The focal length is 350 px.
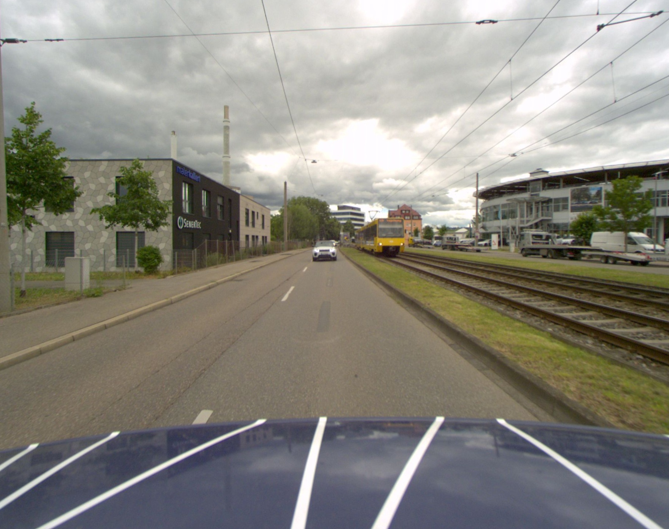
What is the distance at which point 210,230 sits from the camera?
30.5 meters

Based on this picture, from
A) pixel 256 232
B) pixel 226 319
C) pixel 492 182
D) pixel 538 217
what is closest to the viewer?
pixel 226 319

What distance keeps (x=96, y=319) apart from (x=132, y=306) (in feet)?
4.76

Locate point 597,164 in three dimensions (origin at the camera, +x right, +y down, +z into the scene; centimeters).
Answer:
(4074, -1559, 5432)

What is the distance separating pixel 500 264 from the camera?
782 inches

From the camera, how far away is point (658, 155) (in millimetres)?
50925

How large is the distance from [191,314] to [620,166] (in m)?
70.0

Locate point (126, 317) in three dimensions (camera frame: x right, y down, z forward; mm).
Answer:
(-4578, 1157, 7540)

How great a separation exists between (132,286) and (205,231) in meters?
18.7

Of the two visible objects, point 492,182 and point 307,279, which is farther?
point 492,182

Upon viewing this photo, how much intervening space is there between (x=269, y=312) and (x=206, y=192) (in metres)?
25.5

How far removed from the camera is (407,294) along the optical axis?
8.81m

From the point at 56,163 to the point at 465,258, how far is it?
2362 cm

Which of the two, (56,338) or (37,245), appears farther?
(37,245)

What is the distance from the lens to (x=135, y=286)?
496 inches

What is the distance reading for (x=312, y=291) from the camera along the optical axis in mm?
11682

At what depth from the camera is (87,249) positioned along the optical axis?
76.9 ft

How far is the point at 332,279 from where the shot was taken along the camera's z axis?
49.0ft

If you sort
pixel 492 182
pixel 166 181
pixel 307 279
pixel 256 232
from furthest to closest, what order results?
1. pixel 492 182
2. pixel 256 232
3. pixel 166 181
4. pixel 307 279

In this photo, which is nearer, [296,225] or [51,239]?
[51,239]

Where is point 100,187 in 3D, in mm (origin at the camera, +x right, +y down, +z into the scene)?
(-16193, -5309, 23083)

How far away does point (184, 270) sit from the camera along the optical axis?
1629 centimetres

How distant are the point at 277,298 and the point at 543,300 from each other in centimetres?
720
